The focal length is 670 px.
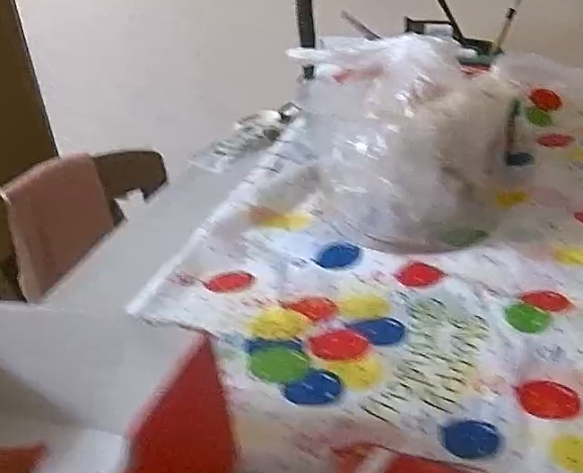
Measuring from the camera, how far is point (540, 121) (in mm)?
868

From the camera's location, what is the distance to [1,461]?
35.9cm

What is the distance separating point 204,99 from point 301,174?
460 millimetres

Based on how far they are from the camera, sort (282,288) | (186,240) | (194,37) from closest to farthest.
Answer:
(282,288), (186,240), (194,37)

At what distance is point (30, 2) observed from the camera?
119.7cm

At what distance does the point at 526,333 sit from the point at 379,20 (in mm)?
682

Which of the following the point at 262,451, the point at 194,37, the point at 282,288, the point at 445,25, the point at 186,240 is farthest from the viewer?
the point at 194,37

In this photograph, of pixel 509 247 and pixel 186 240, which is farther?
pixel 186 240

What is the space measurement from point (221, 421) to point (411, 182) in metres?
0.306

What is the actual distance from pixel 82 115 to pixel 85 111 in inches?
0.45

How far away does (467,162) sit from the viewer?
0.603m

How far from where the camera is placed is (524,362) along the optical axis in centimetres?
47.4

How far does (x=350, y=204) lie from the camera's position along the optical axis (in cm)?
64.1

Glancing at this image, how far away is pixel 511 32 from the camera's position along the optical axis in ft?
3.217

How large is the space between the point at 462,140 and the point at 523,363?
212 mm

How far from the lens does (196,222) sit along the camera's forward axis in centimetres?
75.7

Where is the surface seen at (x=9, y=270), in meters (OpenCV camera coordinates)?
(-0.391, 0.038, 0.877)

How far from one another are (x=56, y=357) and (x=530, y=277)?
0.402m

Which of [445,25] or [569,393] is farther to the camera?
[445,25]

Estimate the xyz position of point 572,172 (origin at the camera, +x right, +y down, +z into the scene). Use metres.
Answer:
(0.334, -0.089, 0.748)

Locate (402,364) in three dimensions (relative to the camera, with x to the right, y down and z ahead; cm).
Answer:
(8.3, 9.3, 48.9)

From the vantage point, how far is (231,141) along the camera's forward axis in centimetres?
97.1

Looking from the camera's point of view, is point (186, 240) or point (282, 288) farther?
point (186, 240)
